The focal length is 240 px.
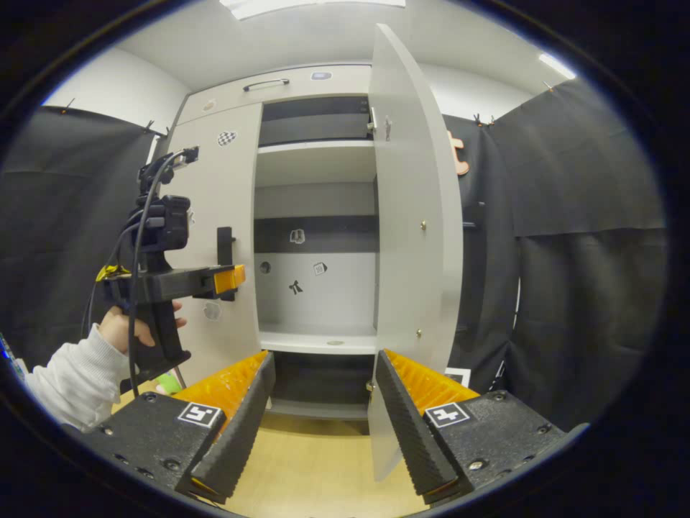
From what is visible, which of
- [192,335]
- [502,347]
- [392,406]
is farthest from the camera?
[502,347]

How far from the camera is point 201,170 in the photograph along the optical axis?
37.8 cm

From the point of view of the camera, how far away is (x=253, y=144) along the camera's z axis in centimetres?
37.7

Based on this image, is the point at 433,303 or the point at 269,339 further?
the point at 269,339

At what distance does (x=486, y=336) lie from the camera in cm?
92.1

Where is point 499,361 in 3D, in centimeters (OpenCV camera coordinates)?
(86.1, 61.2, 92.3)

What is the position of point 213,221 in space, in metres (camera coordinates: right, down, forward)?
(-0.250, -0.084, 0.384)

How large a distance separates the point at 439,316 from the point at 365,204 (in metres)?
0.55

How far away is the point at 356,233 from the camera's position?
652 mm

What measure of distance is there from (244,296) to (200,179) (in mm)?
287

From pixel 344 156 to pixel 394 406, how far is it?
0.48 m

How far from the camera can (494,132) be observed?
0.87 meters

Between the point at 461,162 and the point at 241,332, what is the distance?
1.14 metres

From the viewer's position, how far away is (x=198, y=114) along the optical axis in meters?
0.37

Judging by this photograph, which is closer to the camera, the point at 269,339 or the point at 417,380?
the point at 417,380

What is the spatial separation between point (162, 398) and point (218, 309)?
38.3 cm

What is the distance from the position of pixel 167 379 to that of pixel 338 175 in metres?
0.90

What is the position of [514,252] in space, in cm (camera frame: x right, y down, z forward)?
(82.8, -4.3, 89.4)

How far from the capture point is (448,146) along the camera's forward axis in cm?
13.1

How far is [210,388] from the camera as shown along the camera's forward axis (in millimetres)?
84

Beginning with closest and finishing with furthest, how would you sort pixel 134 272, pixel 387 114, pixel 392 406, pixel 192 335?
pixel 392 406
pixel 134 272
pixel 387 114
pixel 192 335

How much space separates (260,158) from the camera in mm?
417

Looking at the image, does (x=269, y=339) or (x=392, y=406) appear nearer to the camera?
(x=392, y=406)
